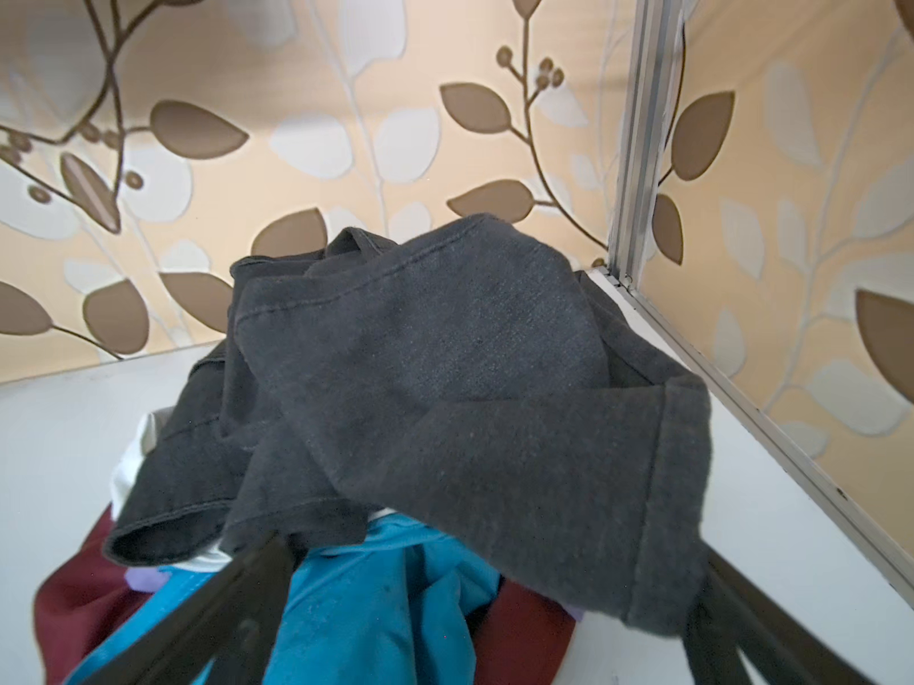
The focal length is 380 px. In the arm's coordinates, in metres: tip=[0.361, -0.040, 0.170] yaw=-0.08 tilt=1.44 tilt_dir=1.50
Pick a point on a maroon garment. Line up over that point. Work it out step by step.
Maroon garment: pixel (86, 600)
Going straight down, the gripper lands at: (472, 553)
Offset right in the picture ≈ -0.218 m
Offset up in the picture ≈ 0.048 m, after correcting for the viewing angle (in raw pixels, the point is below the landing spot)
Picture right, in the arm's axes = (cos(yaw), sin(yaw)) = (cos(-0.08), sin(-0.08)) = (0.997, -0.080)
Picture up, in the arm's axes = (-sin(yaw), cos(yaw)) = (0.080, 0.997)
Move = offset right × picture right + offset up × picture up = -0.218 × (0.997, -0.080) + 0.048 × (0.080, 0.997) = (-0.214, 0.065) m
Goal = tip + move = (0.361, -0.040) + (-0.214, 0.065) = (0.147, 0.025) m
Length of the move = √((-0.214)² + 0.065²) = 0.224 m
Already lined up (within 0.02 m)? 0.224 ≥ 0.02, so no
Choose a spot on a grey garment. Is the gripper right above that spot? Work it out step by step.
Grey garment: pixel (380, 381)
Going straight down, the gripper lands at: (472, 553)
Offset right in the picture ≈ -0.043 m
Offset up in the picture ≈ 0.084 m
Picture right, in the arm's axes = (cos(yaw), sin(yaw)) = (cos(-0.08), sin(-0.08)) = (0.997, -0.080)
Picture up, in the arm's axes = (-sin(yaw), cos(yaw)) = (0.080, 0.997)
Move = offset right × picture right + offset up × picture up = -0.043 × (0.997, -0.080) + 0.084 × (0.080, 0.997) = (-0.036, 0.087) m
Goal = tip + move = (0.361, -0.040) + (-0.036, 0.087) = (0.325, 0.047) m
Length of the move = √((-0.036)² + 0.087²) = 0.094 m
Lined up (within 0.02 m)? 0.094 ≥ 0.02, so no
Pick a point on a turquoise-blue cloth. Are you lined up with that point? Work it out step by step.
Turquoise-blue cloth: pixel (383, 597)
Going straight down, the gripper lands at: (472, 553)
Offset right in the picture ≈ -0.049 m
Offset up in the picture ≈ 0.032 m, after correcting for the viewing angle (in raw pixels, the point is below the landing spot)
Picture right, in the arm's axes = (cos(yaw), sin(yaw)) = (cos(-0.08), sin(-0.08)) = (0.997, -0.080)
Picture up, in the arm's axes = (-sin(yaw), cos(yaw)) = (0.080, 0.997)
Move = offset right × picture right + offset up × picture up = -0.049 × (0.997, -0.080) + 0.032 × (0.080, 0.997) = (-0.046, 0.036) m
Goal = tip + move = (0.361, -0.040) + (-0.046, 0.036) = (0.315, -0.004) m
Length of the move = √((-0.046)² + 0.036²) = 0.058 m
Lined up (within 0.02 m)? 0.058 ≥ 0.02, so no
